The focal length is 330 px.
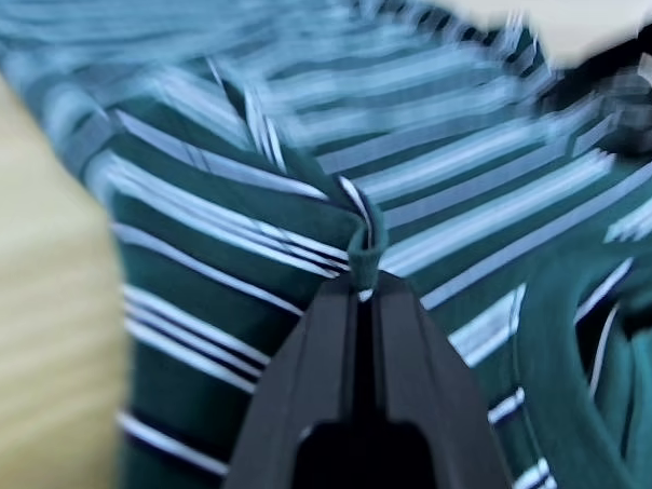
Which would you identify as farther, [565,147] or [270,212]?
[565,147]

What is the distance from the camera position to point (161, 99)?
0.158m

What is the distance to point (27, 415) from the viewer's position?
0.100 meters

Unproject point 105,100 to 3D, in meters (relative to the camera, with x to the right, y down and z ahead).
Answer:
(-0.097, -0.063, 0.153)

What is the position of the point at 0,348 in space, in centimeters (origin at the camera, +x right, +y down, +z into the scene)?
(-10.7, 3.4, 10.8)

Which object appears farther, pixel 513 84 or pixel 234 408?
pixel 513 84

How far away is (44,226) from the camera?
133 millimetres

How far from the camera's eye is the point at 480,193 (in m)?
0.153

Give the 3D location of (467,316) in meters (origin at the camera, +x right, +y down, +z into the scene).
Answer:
(0.049, 0.025, 0.110)

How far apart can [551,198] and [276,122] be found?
0.139 meters

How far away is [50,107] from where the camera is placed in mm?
145

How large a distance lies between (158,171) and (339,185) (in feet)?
0.238

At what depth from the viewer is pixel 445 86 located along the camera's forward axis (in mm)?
212

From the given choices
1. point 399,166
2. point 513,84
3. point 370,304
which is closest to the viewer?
point 370,304

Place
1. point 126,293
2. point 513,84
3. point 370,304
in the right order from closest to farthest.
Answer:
point 370,304
point 126,293
point 513,84

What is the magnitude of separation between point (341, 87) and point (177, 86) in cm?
8.7

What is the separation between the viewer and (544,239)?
141 mm

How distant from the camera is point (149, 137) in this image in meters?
0.142

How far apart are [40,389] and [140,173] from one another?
8.1 centimetres

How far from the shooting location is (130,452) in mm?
82

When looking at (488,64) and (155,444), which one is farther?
(488,64)

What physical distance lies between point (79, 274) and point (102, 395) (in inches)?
1.83

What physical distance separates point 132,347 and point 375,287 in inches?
2.99
